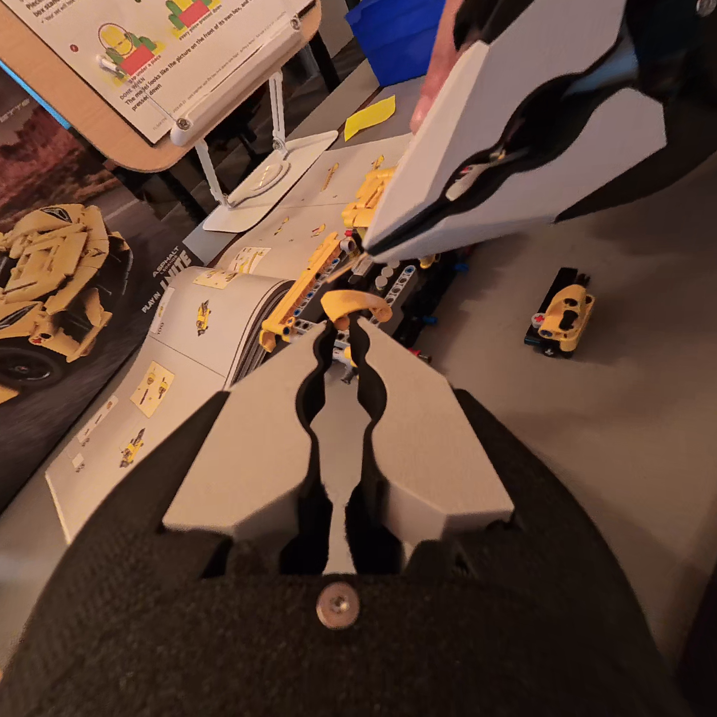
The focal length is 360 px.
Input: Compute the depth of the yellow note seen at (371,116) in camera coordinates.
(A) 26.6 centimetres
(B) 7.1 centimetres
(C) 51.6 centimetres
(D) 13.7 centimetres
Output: (C)
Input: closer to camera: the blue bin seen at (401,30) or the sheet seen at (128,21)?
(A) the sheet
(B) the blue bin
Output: (A)
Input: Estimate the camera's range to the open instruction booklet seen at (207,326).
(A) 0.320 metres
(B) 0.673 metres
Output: (A)
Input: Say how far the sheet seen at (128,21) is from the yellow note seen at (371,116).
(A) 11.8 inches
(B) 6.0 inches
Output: (A)
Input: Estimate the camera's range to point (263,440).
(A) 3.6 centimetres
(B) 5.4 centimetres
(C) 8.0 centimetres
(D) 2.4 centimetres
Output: (C)
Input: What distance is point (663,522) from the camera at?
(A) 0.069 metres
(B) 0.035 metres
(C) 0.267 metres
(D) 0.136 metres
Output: (D)
